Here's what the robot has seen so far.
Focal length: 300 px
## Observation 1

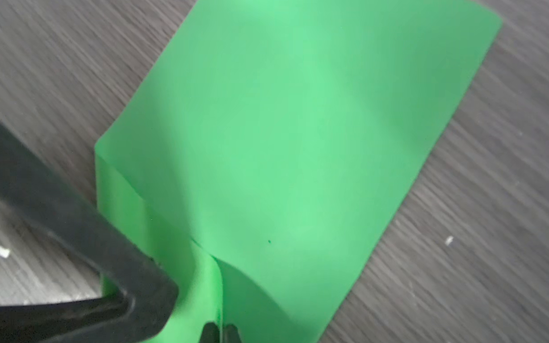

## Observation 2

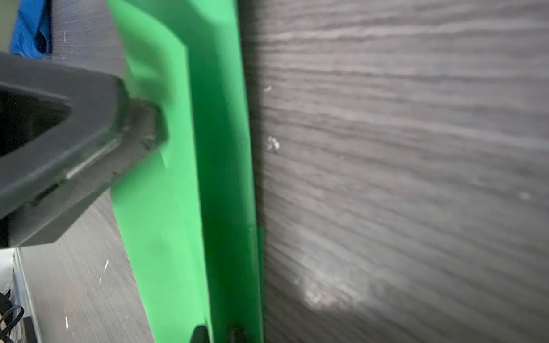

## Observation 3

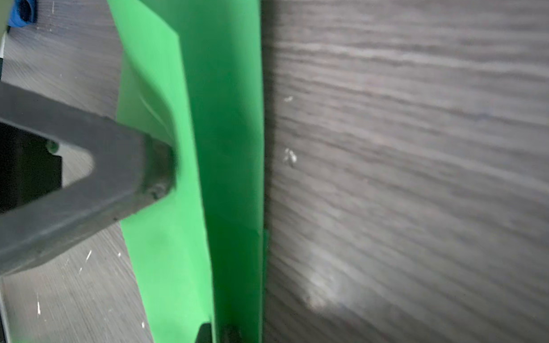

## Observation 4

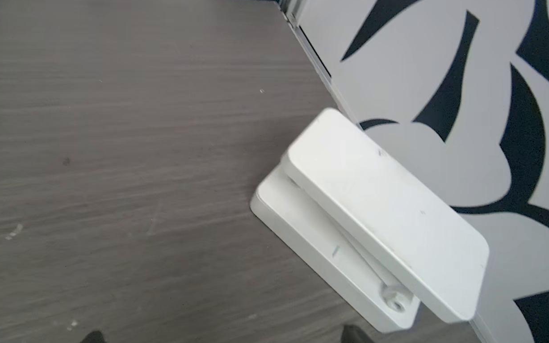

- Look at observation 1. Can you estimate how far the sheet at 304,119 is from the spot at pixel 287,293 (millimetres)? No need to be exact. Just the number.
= 55
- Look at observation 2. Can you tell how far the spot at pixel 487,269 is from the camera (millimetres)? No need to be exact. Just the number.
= 56
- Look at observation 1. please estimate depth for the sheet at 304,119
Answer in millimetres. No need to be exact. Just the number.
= 109
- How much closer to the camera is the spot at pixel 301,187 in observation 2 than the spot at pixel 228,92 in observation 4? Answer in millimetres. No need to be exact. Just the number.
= 251
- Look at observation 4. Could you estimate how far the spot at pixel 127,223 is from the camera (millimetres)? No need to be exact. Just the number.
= 211
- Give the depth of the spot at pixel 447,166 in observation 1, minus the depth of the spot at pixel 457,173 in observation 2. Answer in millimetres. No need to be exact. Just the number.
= 49
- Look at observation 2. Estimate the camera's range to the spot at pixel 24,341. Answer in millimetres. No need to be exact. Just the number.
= 345
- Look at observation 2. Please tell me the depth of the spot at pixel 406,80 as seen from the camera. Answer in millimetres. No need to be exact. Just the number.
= 63
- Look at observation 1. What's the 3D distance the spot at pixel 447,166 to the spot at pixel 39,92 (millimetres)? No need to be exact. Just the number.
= 153
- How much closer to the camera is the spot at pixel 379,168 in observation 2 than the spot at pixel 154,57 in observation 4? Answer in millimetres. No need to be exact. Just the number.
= 251
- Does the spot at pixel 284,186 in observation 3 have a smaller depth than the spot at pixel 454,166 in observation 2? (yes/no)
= no
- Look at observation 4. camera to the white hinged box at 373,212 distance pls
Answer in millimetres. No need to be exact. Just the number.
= 203
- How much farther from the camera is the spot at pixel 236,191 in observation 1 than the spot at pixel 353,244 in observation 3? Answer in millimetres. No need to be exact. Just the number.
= 29
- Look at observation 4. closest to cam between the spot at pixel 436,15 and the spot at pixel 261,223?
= spot at pixel 261,223
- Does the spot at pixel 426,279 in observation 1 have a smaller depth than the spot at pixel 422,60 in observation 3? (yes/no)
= no
